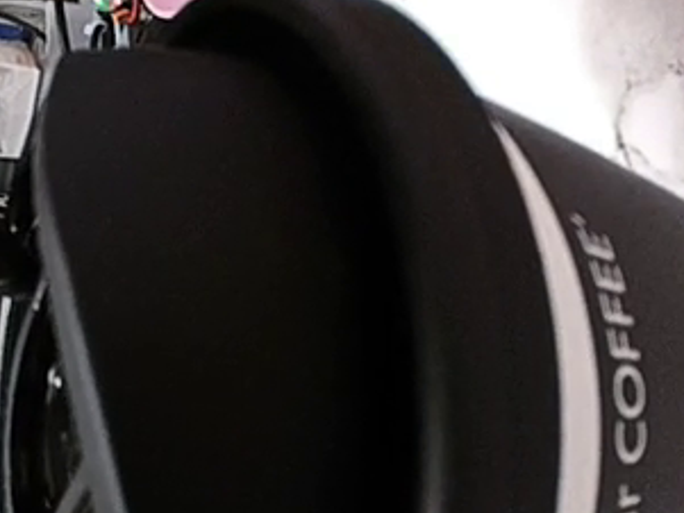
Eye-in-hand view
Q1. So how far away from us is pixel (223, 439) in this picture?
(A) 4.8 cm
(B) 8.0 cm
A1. (A)

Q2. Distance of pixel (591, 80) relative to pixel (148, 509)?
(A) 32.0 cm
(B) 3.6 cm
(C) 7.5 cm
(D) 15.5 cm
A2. (D)

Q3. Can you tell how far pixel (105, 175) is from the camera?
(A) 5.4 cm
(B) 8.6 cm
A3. (A)

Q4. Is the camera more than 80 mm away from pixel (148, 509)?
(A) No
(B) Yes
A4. (A)

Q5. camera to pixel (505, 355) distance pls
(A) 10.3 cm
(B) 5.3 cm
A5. (B)

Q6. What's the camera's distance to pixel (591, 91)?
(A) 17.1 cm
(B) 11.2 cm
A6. (A)

